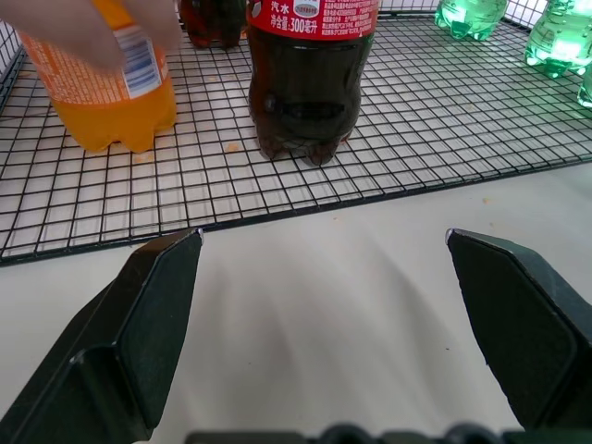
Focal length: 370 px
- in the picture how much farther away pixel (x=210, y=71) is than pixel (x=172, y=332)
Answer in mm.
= 226
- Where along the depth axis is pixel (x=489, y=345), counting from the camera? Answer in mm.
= 81
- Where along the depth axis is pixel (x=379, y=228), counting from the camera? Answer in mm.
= 193
